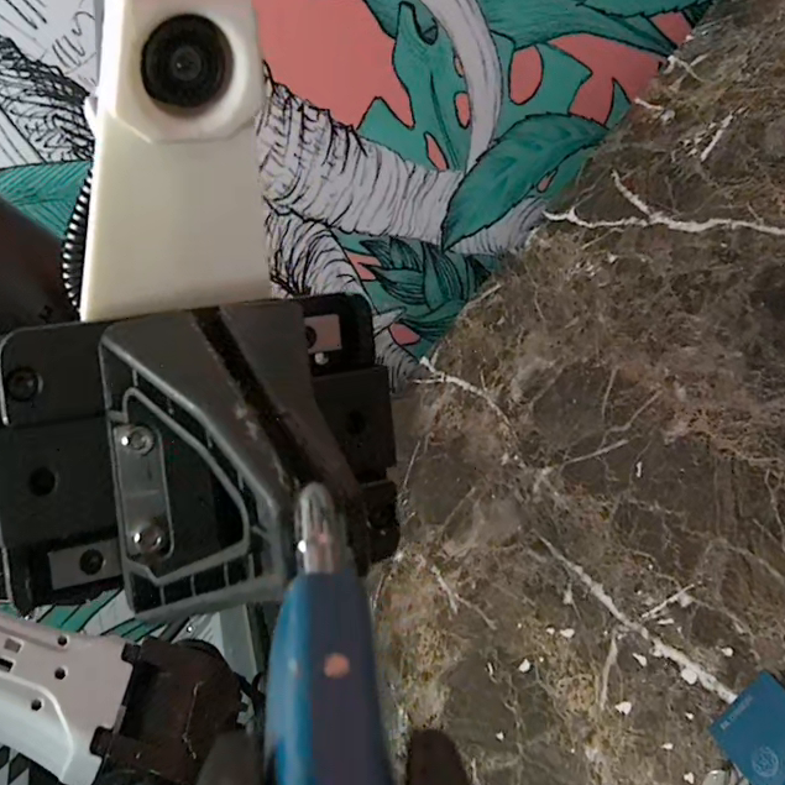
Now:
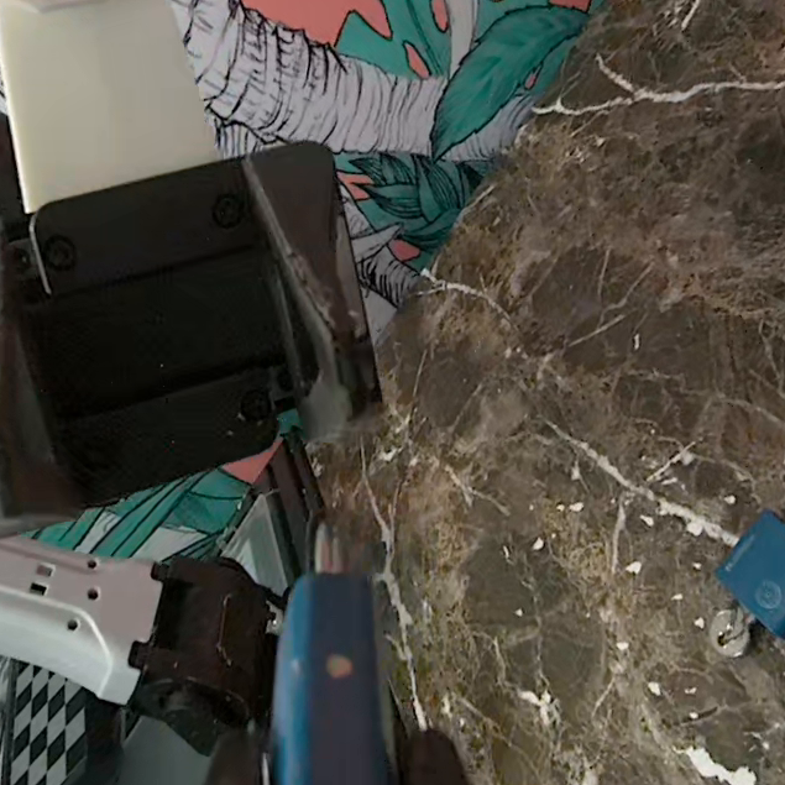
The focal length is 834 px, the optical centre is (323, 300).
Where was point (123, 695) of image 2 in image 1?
[83, 782]
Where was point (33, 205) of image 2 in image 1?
[93, 320]
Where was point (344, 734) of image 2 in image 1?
on the gripper
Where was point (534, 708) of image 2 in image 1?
out of view
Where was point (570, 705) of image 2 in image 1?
out of view
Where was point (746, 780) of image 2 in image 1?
out of view
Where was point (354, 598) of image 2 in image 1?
on the gripper
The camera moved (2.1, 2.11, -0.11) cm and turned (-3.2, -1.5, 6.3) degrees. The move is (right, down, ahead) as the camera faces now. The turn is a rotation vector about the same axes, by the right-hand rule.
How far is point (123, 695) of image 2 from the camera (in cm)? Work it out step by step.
Match in image 1: (83, 782)
Lens distortion: small, but non-square pixels can throw off triangulation
Depth by eye ≈ 45.7 cm
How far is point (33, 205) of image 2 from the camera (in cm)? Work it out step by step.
Match in image 1: (93, 320)
Lens distortion: small
Corrected for the turn = (93, 320) rotated by (3.2, 1.5, -6.3) degrees = (117, 297)
Disparity in y = 297 - 205 = 92 px
Pixels from centre = 297 - 300 = -3 px
Depth = (focal length · move down - pixels from centre · move ahead) / disparity = (834 · 2.11 - (-3) · (-0.11)) / 92 = (1759.74 - 0.33) / 92 = 1759.41 / 92 = 19.1 cm
